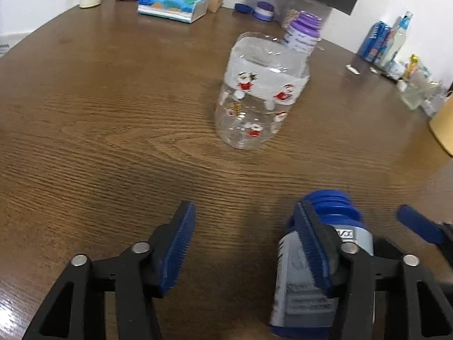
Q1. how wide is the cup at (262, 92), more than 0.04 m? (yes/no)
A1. Yes

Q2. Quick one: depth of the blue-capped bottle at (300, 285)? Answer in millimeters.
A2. Looks like 96 mm.

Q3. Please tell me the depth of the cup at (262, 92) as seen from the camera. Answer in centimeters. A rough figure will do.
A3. Close to 16 cm.

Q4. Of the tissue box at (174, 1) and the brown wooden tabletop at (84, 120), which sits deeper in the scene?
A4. That's the tissue box.

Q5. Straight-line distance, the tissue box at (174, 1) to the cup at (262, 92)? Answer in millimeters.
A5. approx 357 mm

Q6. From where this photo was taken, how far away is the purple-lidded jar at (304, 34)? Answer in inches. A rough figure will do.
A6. It's 14 in away.

